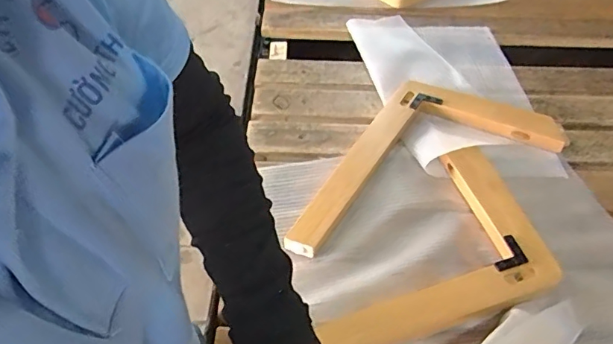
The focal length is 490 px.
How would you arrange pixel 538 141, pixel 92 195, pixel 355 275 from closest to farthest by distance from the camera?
pixel 92 195 < pixel 355 275 < pixel 538 141

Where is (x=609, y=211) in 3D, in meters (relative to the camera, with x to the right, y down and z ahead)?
(0.492, 0.065, 0.791)

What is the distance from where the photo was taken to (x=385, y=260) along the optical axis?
2.330 ft

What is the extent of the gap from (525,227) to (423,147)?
8.78 inches

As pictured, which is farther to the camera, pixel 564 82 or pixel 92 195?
pixel 564 82

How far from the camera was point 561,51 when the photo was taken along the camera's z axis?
3.796ft

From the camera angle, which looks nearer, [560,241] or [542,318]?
[542,318]

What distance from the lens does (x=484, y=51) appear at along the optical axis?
109.9 cm

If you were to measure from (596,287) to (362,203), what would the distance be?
0.348 metres

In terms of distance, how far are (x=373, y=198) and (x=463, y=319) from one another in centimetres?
23.9

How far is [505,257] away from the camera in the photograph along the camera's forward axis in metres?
0.700

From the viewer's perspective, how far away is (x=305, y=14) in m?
1.227

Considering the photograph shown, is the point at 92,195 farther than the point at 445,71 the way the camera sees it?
No

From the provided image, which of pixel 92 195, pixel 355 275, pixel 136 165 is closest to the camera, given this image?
pixel 92 195

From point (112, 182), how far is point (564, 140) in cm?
85.5

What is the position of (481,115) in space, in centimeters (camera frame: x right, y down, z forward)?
(32.2, -10.5, 89.8)

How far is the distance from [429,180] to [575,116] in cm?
36.4

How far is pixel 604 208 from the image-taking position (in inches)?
31.14

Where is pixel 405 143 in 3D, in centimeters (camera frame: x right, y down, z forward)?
(17.5, -5.1, 86.5)

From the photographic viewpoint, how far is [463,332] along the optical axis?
626mm

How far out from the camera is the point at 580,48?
115.7cm

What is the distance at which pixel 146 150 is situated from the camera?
23.2cm

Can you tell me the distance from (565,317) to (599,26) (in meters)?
0.886
